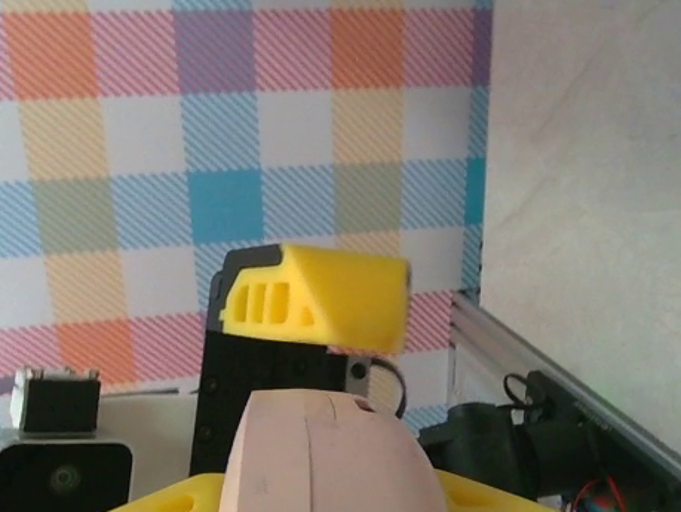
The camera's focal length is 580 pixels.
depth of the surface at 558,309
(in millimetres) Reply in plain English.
Around 548 mm.

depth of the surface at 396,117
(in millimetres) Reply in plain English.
Around 718 mm.

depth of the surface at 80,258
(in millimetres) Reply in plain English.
Around 670 mm.

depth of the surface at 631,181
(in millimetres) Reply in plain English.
Around 444 mm.

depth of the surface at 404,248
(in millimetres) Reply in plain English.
Around 762 mm.

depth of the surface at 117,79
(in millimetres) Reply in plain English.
Around 633 mm.

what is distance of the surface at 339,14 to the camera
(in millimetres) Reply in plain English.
That's 673 mm.

